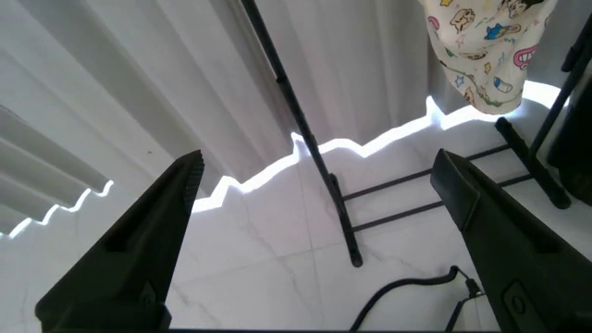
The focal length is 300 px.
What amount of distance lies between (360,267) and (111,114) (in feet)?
3.62

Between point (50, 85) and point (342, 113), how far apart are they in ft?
3.61

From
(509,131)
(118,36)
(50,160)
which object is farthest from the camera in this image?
(50,160)

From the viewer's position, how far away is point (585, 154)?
87.5cm

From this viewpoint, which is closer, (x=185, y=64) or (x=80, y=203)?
(x=185, y=64)

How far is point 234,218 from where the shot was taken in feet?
4.41

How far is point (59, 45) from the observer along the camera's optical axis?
0.93m

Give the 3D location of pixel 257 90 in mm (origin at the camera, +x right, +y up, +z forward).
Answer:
(-138, 298, 1175)

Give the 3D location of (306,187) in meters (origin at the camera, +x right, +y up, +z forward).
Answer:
(0.059, -0.090, 1.332)

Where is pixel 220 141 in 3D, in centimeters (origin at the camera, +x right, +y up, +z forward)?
(-32.3, 11.5, 134.8)

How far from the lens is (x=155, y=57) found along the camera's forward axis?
100.5 centimetres

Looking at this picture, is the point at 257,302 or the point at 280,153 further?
the point at 280,153

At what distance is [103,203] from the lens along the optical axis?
63.11 inches

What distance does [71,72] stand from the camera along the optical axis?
3.315 ft

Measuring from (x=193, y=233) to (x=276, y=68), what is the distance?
0.98 metres

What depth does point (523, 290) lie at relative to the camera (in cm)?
12.8

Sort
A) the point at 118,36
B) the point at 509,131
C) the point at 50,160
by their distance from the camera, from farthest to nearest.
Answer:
the point at 50,160, the point at 509,131, the point at 118,36

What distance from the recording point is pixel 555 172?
3.465 ft

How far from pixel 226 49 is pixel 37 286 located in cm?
147.6

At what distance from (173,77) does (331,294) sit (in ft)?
3.15

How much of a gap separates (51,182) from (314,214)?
4.478ft

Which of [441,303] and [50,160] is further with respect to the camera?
[50,160]

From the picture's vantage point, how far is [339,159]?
4.423 ft
